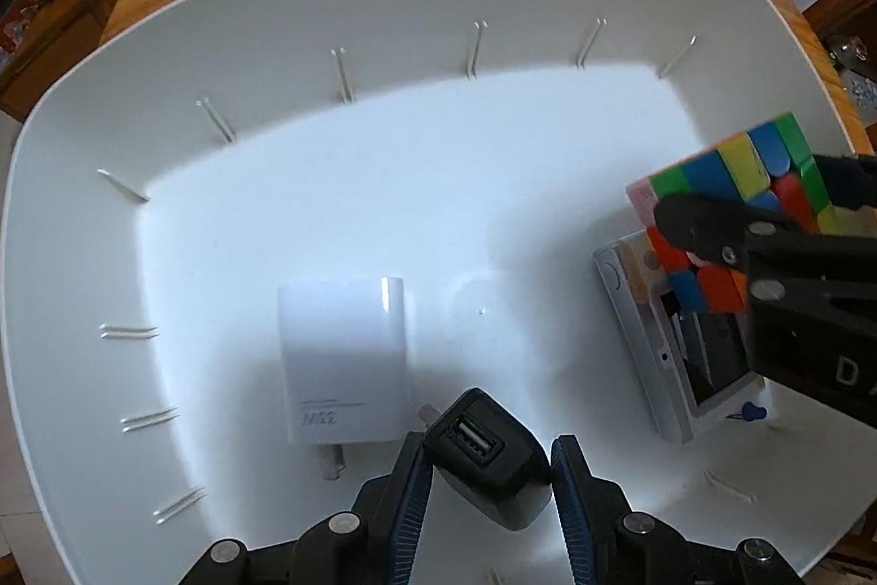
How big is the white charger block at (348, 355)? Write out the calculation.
Real size ≈ 5.5 cm
Endpoints: (341, 278), (357, 443)
Size in pixels = √((357 − 341)² + (443 − 278)²) = 166 px
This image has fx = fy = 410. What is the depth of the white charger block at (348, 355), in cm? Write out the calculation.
Distance from the camera = focal length × real size / size in pixels = 410 × 5.5 / 166 = 13.6 cm
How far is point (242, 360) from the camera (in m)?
0.143
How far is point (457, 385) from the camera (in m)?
0.159
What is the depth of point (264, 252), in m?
0.146
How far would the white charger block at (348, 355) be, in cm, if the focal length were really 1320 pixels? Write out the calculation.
Distance from the camera = focal length × real size / size in pixels = 1320 × 5.5 / 166 = 43.7 cm
